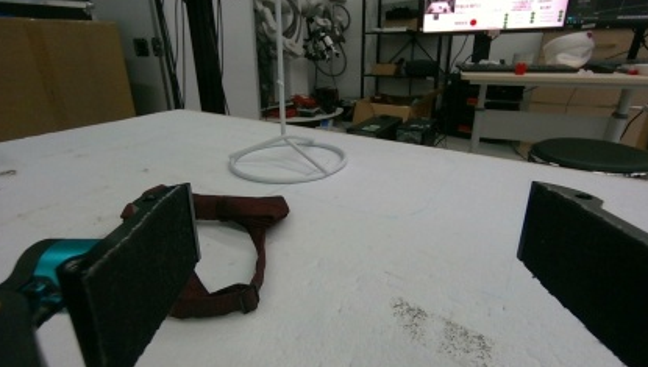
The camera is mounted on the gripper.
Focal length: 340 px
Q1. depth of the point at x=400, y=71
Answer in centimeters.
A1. Roughly 322.8 centimeters from the viewpoint.

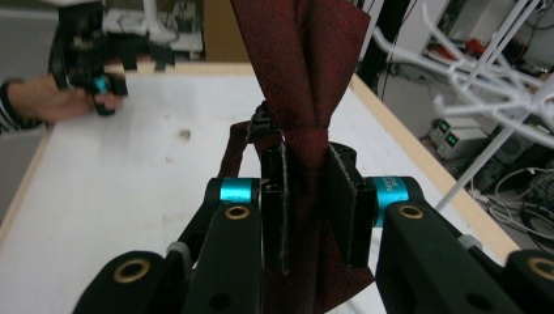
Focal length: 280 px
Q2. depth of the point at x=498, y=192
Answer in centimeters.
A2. Roughly 149.6 centimeters from the viewpoint.

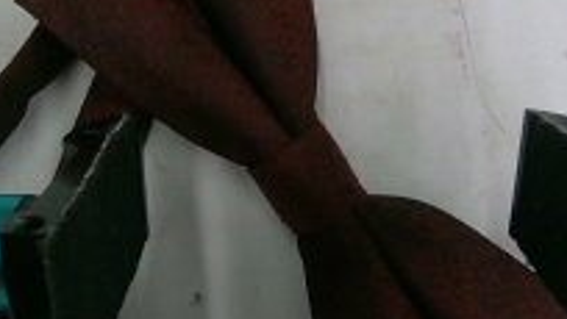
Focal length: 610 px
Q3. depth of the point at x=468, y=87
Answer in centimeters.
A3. Roughly 13.9 centimeters from the viewpoint.

